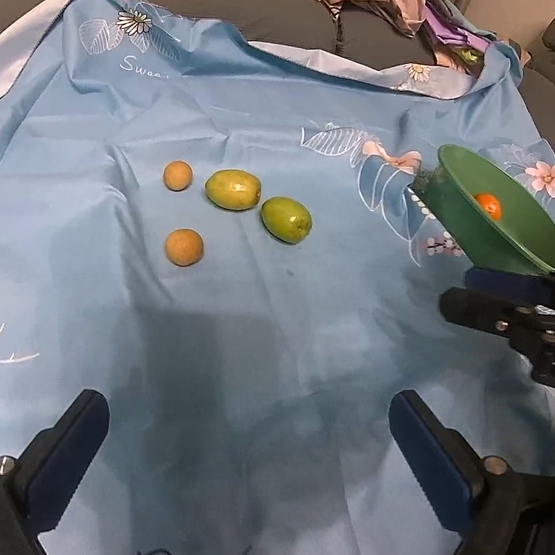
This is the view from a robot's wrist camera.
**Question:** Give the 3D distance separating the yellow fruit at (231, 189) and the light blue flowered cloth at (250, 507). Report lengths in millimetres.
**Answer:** Approximately 222 millimetres.

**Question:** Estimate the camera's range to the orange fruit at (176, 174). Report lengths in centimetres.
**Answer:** 27 centimetres.

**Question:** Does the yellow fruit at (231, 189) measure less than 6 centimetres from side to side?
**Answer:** yes

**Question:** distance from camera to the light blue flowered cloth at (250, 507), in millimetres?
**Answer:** Estimated at 137 millimetres.

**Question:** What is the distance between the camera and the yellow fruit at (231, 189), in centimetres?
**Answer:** The depth is 26 centimetres.

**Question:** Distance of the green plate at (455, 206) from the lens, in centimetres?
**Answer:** Roughly 26 centimetres.

